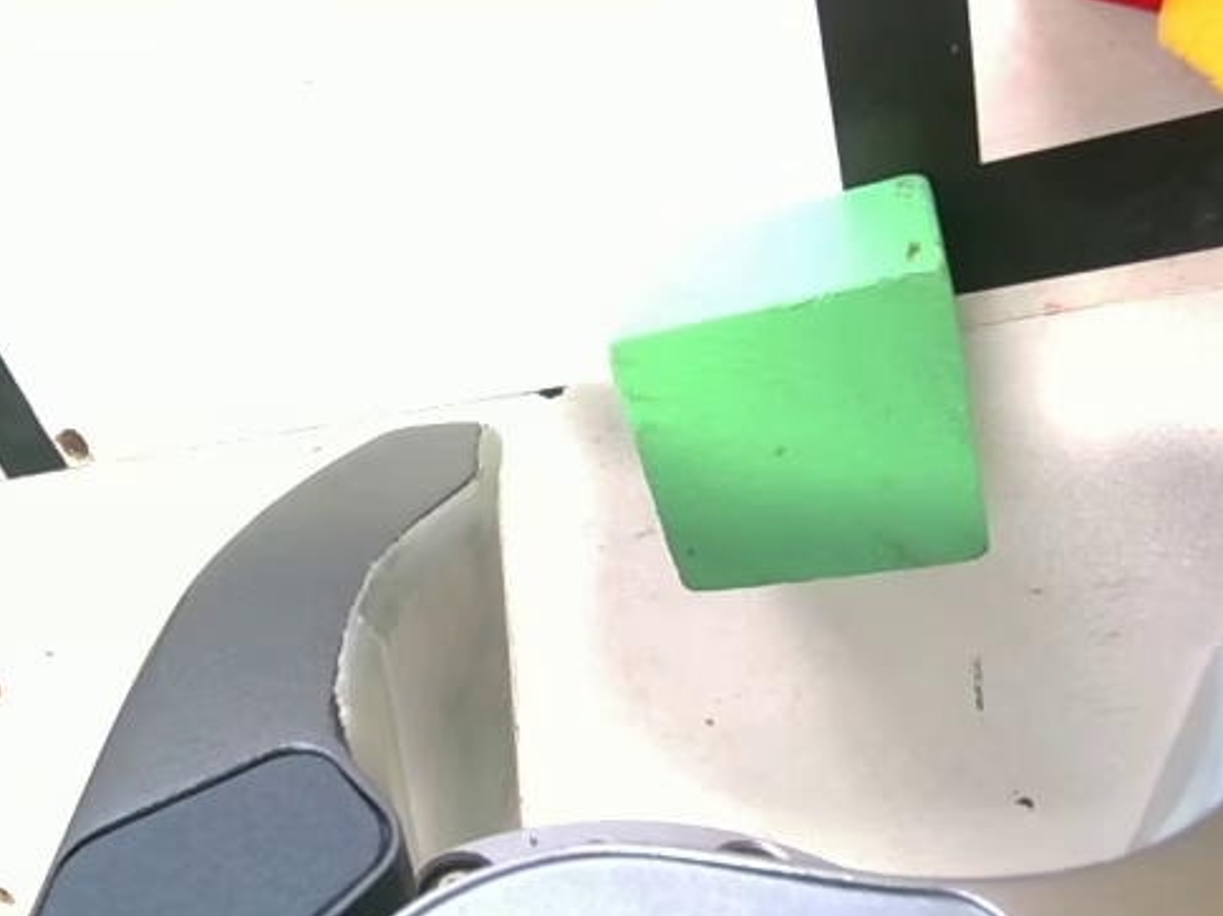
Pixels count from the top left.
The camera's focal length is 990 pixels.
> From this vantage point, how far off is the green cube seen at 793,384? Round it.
That's 12 cm.
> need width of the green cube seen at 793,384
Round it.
Roughly 4 cm.
